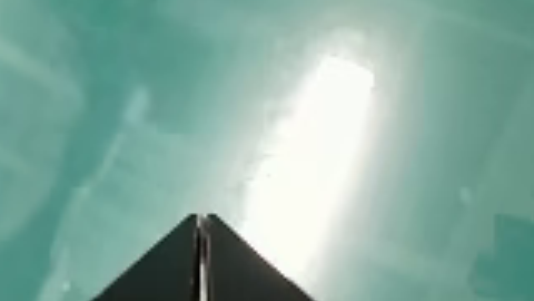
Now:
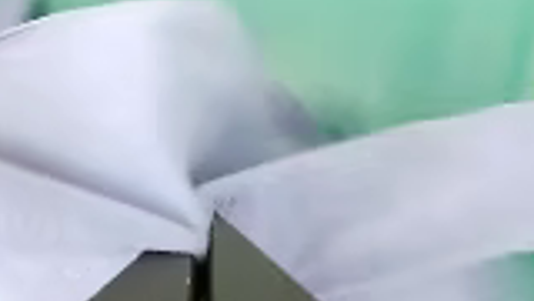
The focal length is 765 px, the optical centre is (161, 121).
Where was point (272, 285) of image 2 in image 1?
on the gripper
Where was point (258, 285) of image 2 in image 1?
on the gripper
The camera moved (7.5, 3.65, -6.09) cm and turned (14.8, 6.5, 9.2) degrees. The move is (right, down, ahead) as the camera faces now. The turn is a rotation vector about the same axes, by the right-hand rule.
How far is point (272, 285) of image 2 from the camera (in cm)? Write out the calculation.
In image 1: it moves with the camera, so can't triangulate
Estimated depth ≈ 13.0 cm
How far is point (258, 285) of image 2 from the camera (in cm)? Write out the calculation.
In image 1: it moves with the camera, so can't triangulate
Estimated depth ≈ 12.9 cm
